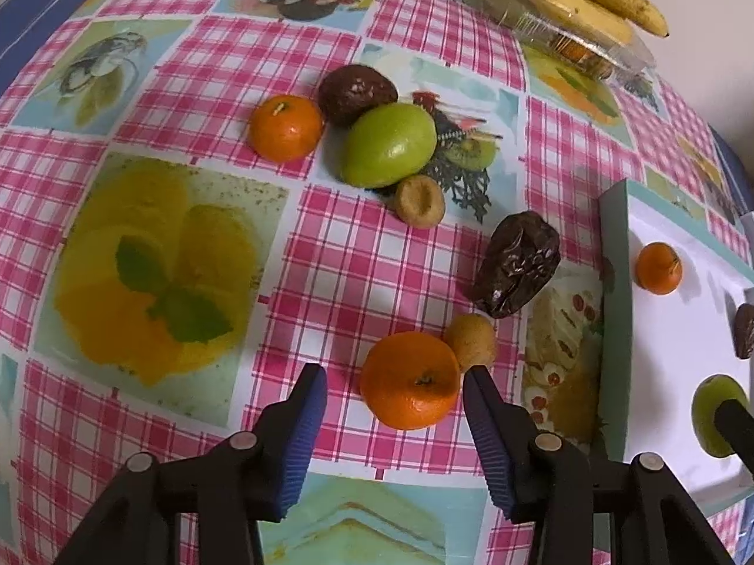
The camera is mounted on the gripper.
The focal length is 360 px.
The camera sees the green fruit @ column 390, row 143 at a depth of 15.6cm.
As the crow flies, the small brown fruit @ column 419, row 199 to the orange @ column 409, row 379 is 8.2cm.
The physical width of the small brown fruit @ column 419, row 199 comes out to 2.3cm.
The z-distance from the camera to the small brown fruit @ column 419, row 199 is 16.4cm.
